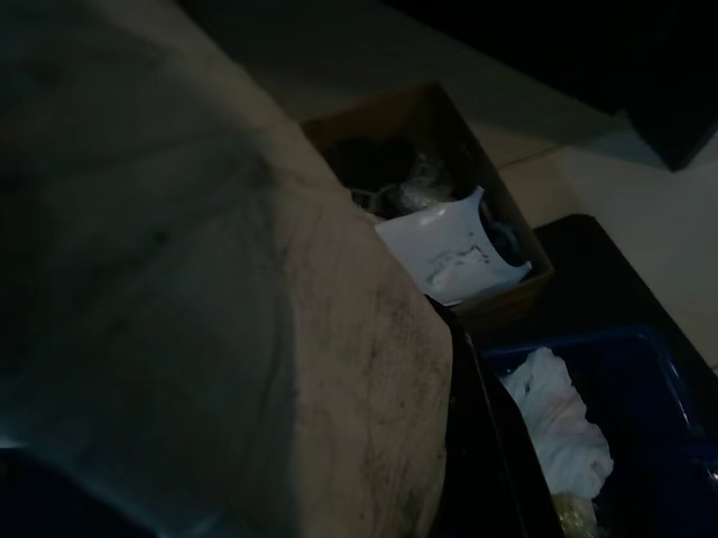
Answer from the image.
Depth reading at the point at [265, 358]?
Roughly 0.065 meters

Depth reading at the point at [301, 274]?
Roughly 0.071 meters

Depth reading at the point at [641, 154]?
Roughly 0.933 meters

